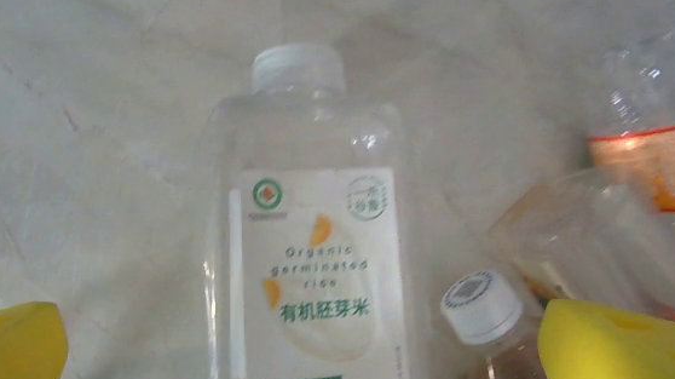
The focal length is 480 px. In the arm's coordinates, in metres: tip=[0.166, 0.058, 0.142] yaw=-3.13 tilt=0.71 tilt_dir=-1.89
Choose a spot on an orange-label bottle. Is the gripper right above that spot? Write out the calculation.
Orange-label bottle: at (652, 158)
Spot straight below the gripper: (242, 293)
Offset right in the image: about 0.197 m
Offset up in the image: about 0.055 m
Image right, in the arm's axes = (cos(yaw), sin(yaw)) = (cos(-3.13), sin(-3.13)) = (-1.000, -0.012)
Image up, in the arm's axes = (-sin(yaw), cos(yaw)) = (0.012, -1.000)
Move = offset right * image right + offset up * image up = 0.197 * (-1.000, -0.012) + 0.055 * (0.012, -1.000) = (-0.196, -0.057) m
Goal = tip + move = (0.166, 0.058) + (-0.196, -0.057) = (-0.030, 0.001) m
Length of the move = sqrt((-0.196)^2 + (-0.057)^2) = 0.204 m
Lined up (within 0.02 m)? 0.204 >= 0.02, so no
